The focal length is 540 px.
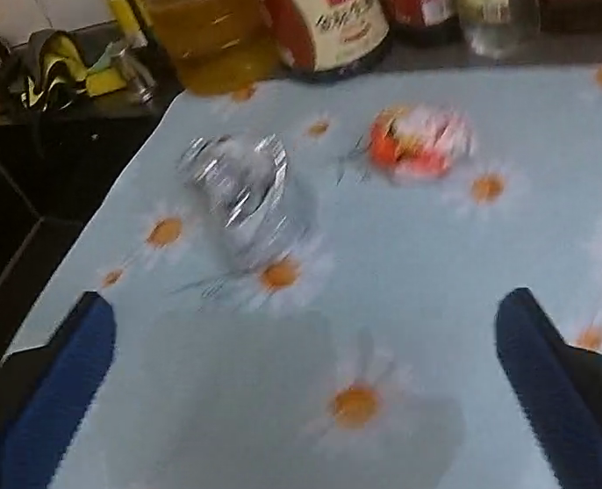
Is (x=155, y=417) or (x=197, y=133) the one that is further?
(x=197, y=133)

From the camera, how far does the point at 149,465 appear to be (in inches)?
10.71

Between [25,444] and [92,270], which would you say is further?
[92,270]

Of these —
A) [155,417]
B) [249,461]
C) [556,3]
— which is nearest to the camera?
[249,461]

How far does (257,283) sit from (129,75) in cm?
29.6

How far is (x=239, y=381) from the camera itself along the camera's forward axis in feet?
0.951

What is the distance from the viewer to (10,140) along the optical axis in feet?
2.146

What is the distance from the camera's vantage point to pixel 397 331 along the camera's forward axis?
276 millimetres

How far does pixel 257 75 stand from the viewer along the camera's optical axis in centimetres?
46.9

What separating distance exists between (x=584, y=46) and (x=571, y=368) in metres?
0.359

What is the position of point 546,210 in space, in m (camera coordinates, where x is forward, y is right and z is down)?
(0.286, 0.140, -0.016)

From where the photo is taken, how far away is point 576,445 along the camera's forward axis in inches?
3.06

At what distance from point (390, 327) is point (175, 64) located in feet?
1.097

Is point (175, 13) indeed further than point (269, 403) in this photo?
Yes

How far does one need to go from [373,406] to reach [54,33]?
1.802ft

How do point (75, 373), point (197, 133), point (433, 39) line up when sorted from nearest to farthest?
point (75, 373), point (433, 39), point (197, 133)

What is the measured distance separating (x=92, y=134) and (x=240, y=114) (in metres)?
0.219

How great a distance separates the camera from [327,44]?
0.398 meters

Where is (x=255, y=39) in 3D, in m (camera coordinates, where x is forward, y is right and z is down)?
(0.449, -0.040, -0.178)

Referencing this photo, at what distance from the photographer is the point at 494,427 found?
0.227 meters

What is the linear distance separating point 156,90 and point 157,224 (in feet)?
0.645

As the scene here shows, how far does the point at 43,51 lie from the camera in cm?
56.9

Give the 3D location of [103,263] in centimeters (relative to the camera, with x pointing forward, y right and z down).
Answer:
(38.7, -14.8, 1.8)
